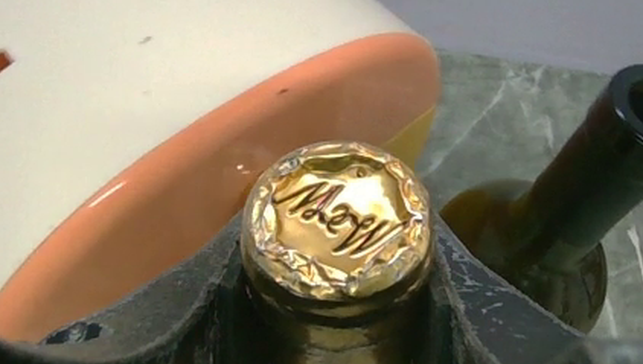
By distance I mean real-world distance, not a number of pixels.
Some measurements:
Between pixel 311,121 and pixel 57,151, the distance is 78 millimetres.
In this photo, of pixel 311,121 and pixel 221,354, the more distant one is pixel 311,121.
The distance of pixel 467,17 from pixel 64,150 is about 417 millimetres.
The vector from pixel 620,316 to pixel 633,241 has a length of 64 millimetres.
